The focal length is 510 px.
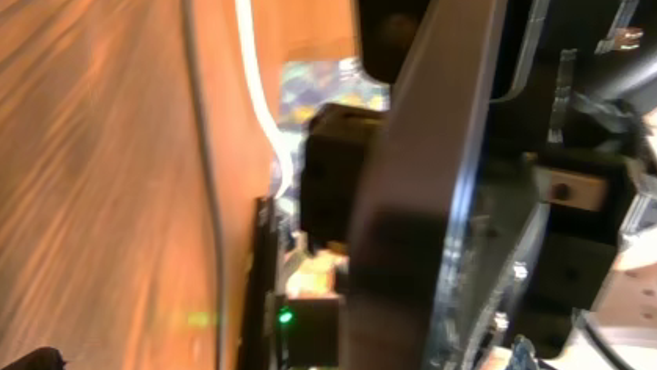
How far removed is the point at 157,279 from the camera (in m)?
0.241

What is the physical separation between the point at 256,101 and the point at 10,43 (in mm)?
399

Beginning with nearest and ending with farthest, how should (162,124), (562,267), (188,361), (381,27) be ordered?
(381,27) → (562,267) → (162,124) → (188,361)

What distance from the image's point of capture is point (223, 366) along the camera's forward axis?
0.356 metres

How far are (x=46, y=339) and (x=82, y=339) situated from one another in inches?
0.86

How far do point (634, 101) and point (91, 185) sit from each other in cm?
22.3

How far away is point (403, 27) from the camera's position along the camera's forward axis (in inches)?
5.07

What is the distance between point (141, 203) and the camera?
224 mm

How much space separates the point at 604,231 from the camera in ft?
0.522

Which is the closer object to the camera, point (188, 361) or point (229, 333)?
point (188, 361)

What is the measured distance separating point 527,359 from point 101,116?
0.166m

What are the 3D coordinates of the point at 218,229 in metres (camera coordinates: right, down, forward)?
(-0.080, 0.032, 0.365)

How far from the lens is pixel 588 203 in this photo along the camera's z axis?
0.156 metres

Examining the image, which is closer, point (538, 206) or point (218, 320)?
point (538, 206)

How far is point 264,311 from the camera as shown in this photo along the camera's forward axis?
438 mm

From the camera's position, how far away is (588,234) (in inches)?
6.37

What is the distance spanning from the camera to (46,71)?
0.500 ft

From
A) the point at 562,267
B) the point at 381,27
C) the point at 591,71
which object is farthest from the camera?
the point at 591,71

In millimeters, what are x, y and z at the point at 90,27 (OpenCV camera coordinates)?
(-88, -58, 182)

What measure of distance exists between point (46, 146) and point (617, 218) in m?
0.173

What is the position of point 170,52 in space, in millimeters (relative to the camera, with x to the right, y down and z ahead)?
(-87, -72, 272)

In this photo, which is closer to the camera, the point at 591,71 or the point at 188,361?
the point at 591,71

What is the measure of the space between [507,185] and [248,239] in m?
0.362
